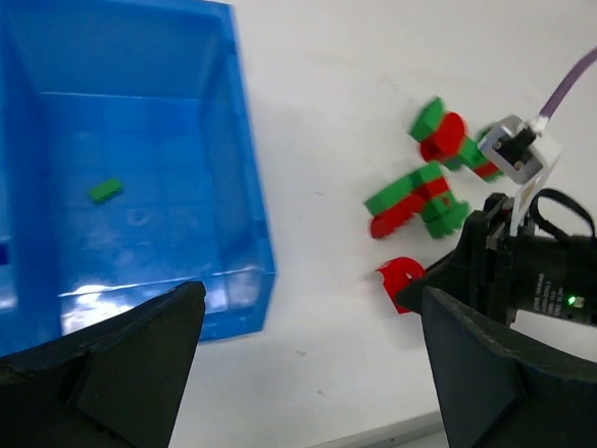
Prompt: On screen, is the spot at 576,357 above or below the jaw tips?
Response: below

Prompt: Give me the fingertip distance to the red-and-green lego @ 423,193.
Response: 12.9 inches

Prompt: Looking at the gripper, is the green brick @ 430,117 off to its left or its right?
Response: right

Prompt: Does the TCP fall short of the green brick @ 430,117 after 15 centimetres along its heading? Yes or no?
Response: yes

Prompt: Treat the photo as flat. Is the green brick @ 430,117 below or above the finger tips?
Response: above

